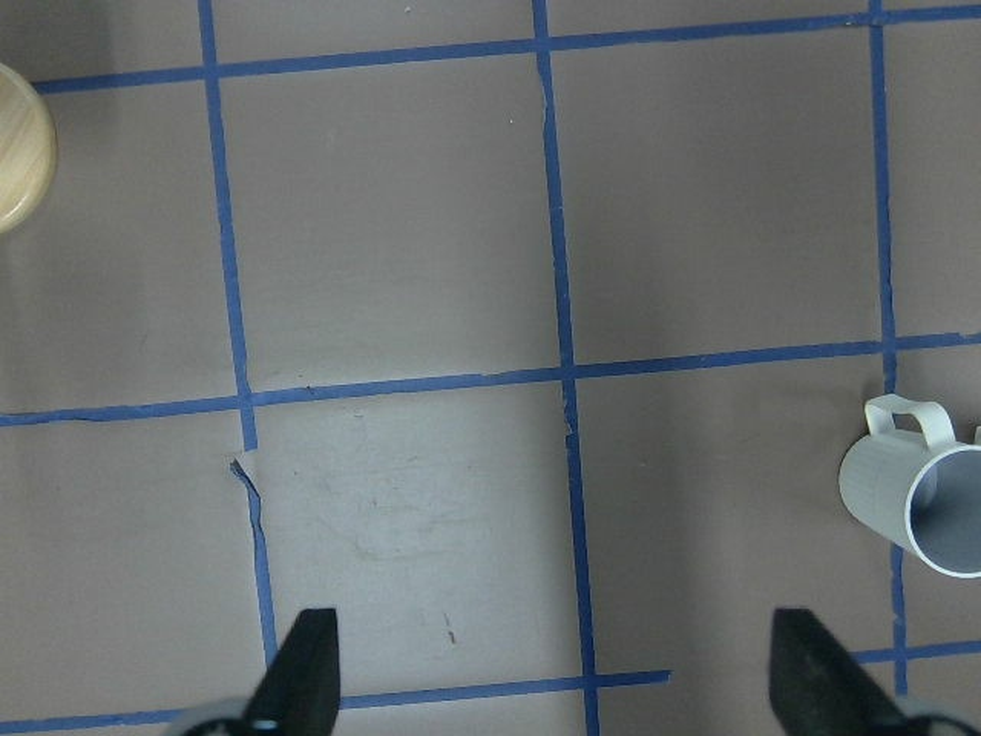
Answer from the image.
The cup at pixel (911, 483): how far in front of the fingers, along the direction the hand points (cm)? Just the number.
28.6
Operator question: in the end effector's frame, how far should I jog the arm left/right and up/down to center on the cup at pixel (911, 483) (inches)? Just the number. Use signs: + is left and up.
-9.8, -1.8
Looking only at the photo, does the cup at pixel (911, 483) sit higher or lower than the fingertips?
higher
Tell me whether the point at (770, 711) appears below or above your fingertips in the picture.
below
